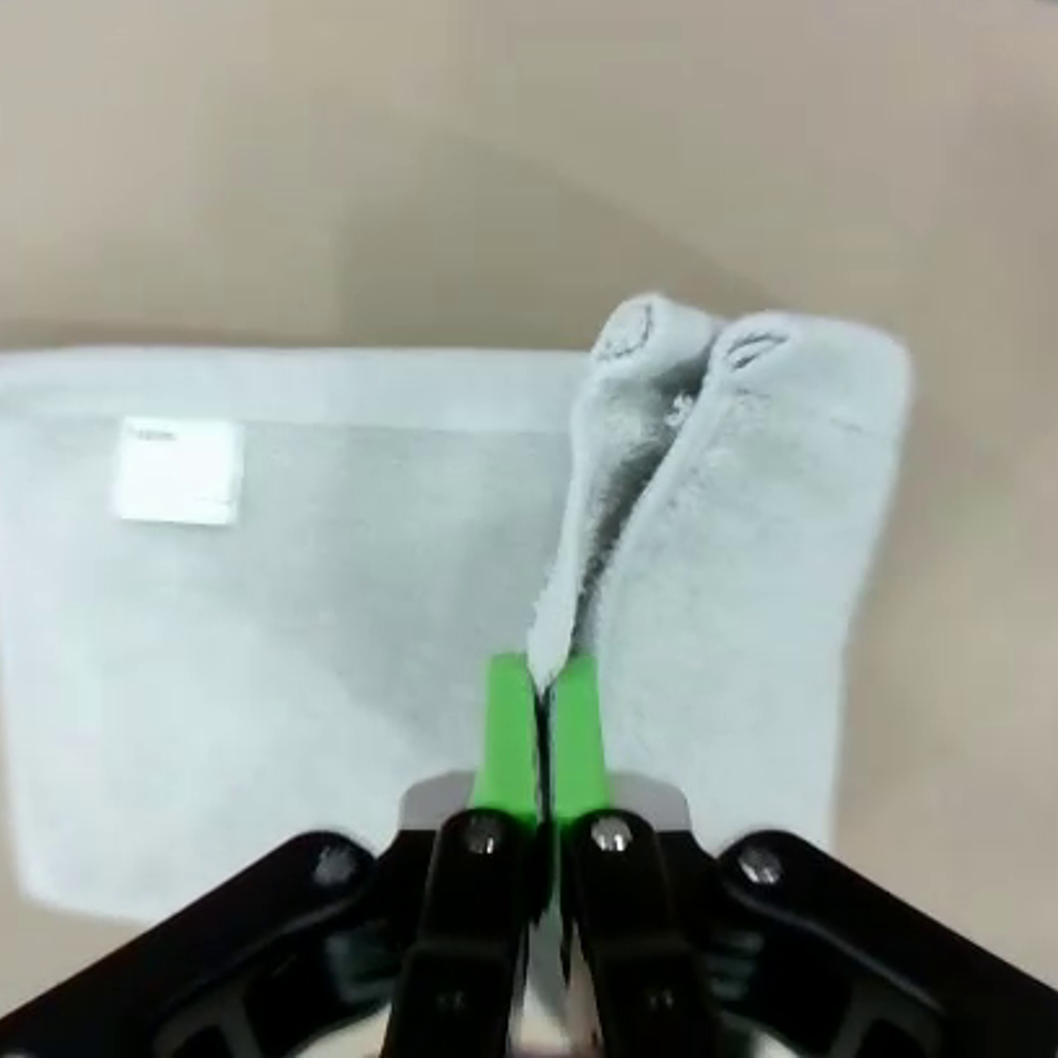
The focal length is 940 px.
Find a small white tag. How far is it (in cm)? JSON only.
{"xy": [177, 470], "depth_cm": 23.7}
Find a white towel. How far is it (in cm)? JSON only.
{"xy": [309, 592], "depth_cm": 24.5}
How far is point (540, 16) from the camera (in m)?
0.221
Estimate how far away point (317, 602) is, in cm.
24.6
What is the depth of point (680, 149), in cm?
22.9
